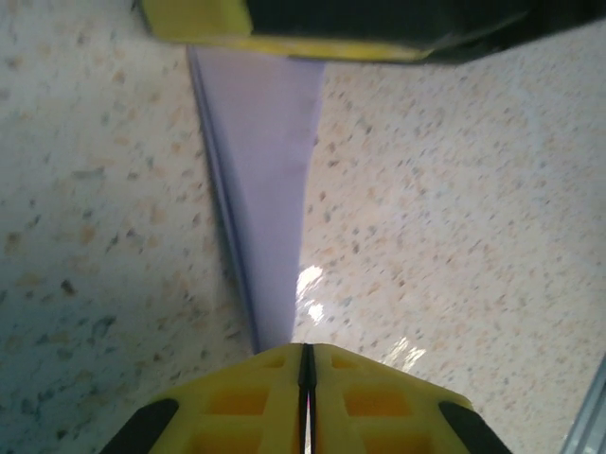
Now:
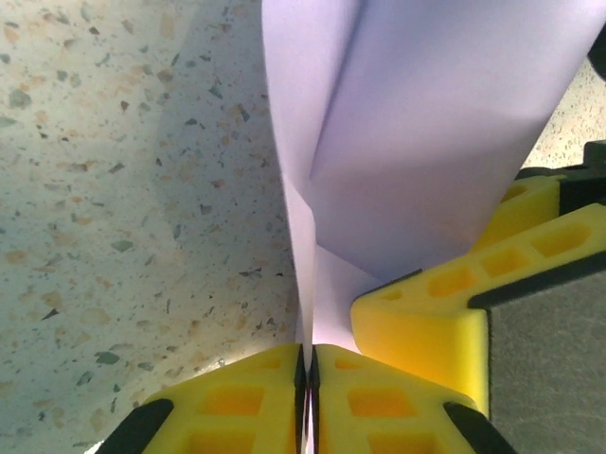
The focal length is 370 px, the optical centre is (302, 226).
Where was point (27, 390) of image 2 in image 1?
out of view
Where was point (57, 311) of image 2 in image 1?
out of view
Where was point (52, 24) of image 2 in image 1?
out of view
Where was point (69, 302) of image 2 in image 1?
out of view
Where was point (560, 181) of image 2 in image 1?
moved
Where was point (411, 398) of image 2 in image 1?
on the gripper
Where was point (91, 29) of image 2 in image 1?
out of view
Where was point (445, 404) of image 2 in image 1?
on the gripper
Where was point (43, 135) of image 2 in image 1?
out of view
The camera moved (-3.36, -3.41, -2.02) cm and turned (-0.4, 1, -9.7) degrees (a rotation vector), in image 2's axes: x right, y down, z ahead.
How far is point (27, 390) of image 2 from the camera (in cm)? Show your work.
Match in image 1: out of view, so can't triangulate
Estimated depth: about 7.7 cm
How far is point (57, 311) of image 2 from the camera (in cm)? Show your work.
Match in image 1: out of view, so can't triangulate
Estimated depth: about 7.9 cm
